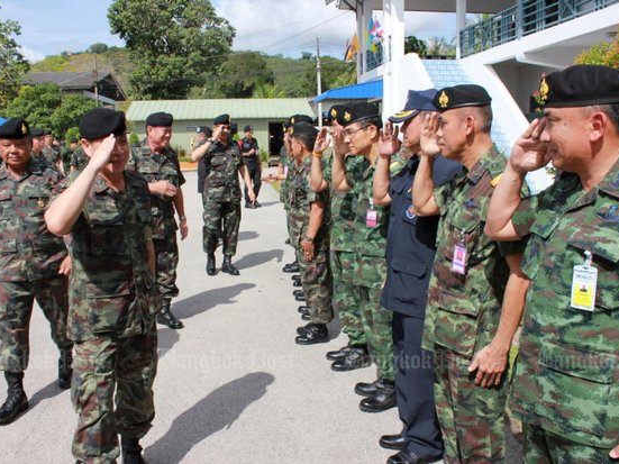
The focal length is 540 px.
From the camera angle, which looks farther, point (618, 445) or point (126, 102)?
point (126, 102)

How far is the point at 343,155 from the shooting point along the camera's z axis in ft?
12.8

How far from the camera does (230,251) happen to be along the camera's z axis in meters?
7.45

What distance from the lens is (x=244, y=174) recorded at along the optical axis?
7927 millimetres

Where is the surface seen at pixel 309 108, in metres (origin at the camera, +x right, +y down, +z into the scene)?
(0.00, -8.26, 35.88)

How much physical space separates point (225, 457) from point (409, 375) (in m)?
1.19

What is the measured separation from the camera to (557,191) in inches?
75.5

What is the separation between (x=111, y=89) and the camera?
5462cm

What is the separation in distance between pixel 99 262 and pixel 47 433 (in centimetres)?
152

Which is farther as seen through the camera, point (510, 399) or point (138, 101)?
point (138, 101)

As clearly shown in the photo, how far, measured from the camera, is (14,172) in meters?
3.81

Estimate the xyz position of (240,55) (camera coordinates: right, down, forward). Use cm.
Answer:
(-817, -2102, 6385)

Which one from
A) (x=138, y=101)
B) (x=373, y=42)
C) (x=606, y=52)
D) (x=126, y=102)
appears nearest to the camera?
(x=606, y=52)

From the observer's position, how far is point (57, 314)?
3926mm

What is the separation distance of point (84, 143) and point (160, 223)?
2784mm

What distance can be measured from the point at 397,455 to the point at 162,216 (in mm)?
3379

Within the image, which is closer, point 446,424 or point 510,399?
point 510,399

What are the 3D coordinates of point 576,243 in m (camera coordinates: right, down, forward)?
(0.85, 0.04, 1.72)

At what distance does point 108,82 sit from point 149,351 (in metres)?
56.5

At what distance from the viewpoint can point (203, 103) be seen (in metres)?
36.6

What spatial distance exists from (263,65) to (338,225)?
61.9m

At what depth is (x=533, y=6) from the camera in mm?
12725

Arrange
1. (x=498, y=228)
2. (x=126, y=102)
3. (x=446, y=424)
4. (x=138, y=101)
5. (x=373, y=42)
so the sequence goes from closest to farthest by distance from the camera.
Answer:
(x=498, y=228) → (x=446, y=424) → (x=373, y=42) → (x=138, y=101) → (x=126, y=102)
